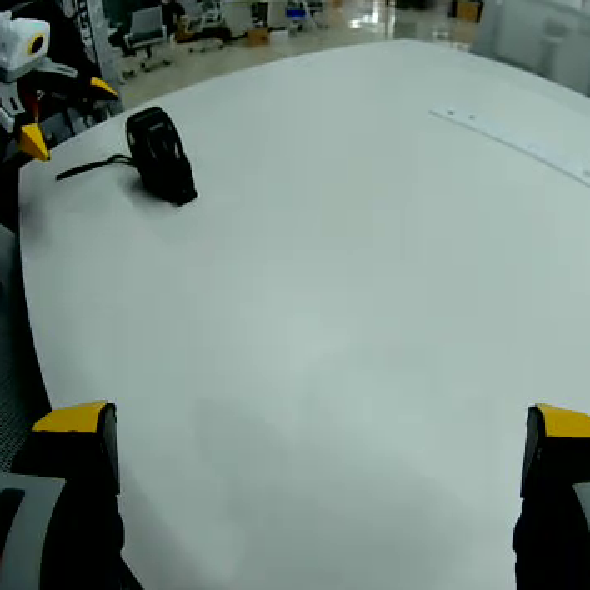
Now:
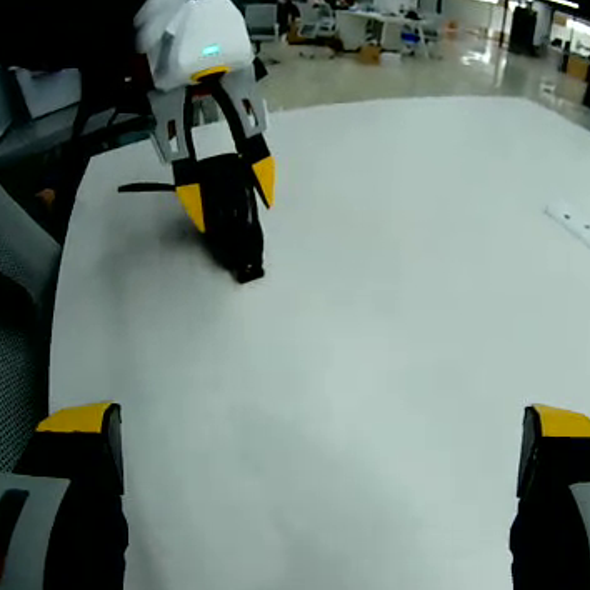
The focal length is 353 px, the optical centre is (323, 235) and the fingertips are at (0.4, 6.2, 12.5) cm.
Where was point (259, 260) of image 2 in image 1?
[193, 188]
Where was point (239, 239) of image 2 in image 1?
[171, 172]
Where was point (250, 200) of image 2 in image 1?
[175, 136]
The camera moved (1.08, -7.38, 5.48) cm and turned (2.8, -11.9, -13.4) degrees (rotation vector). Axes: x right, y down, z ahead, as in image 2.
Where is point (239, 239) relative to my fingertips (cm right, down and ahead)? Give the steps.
Match in image 1: (171, 172)
Lens distortion: too large to triangulate
Estimated depth ≈ 29.8 cm
Right of the camera = (x − centre x) × depth / focal length = (239 − 323) × 29.8 / 353 = -7.1 cm
Down from the camera = (y − centre y) × depth / focal length = (239 − 235) × 29.8 / 353 = 0.3 cm
From the fingertips = (right, down, depth) − fingertips = (-7.1, 0.3, 29.8) − (0.4, 6.2, 12.5) = (-7.5, -5.9, 17.3) cm
Between the fingers? no
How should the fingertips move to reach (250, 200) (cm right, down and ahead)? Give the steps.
Match in image 1: (175, 136)
Lens distortion: too large to triangulate
Estimated depth ≈ 29.6 cm
Right of the camera = (x − centre x) × depth / focal length = (250 − 323) × 29.6 / 353 = -6.1 cm
Down from the camera = (y − centre y) × depth / focal length = (200 − 235) × 29.6 / 353 = -2.9 cm
From the fingertips = (right, down, depth) − fingertips = (-6.1, -2.9, 29.6) − (0.4, 6.2, 12.5) = (-6.5, -9.1, 17.1) cm
Between the fingers? no
